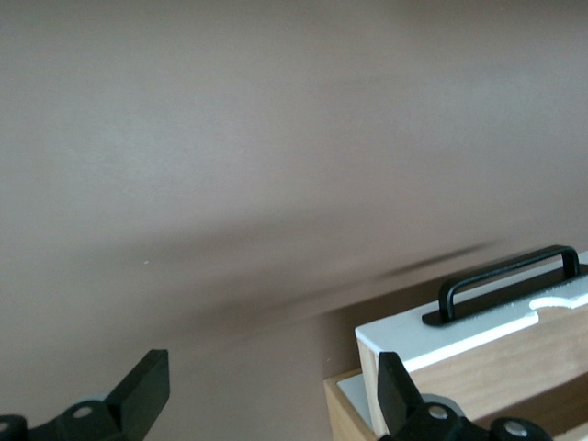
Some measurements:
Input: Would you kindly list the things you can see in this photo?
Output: A wooden and white box-like object, a black handle, black gripper fingers, and a plain surface.
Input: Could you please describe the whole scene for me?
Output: A plain, brownish-grey surface fills most of the view, with soft shadows across it. At the lower right is a box-like object with light wood sides, a white face and a black handle. Two dark gripper fingers reach in from the bottom edge.
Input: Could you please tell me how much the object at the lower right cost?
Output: I'm sorry, but I can't tell its price from the photo.
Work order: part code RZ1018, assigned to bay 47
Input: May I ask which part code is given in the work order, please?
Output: The part code in the work order is RZ1018.
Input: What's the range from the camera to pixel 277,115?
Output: ~41.3 cm
